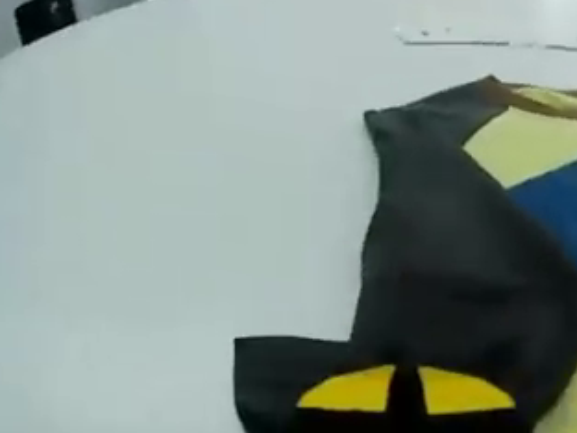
> Distance of the spot at pixel (219,41) from the lens, in cm?
50cm
> Quick one: the spot at pixel (159,250) nearer the lens than the spot at pixel (161,369)? (Y/N)
N
> How far does the spot at pixel (87,56) lie from the point of view of this shot, in cm?
62cm
> So how far is the spot at pixel (219,41) from the spot at pixel (452,121), in cm?
37cm
> Would the spot at pixel (509,19) be farther from the viewpoint than the spot at pixel (452,121)? (Y/N)
Y
> the camera and the spot at pixel (331,245) less than 9cm apart? (Y/N)
N
> Estimate the true distance between the spot at pixel (159,250) and the spot at pixel (509,19). I need it in cm.
53cm
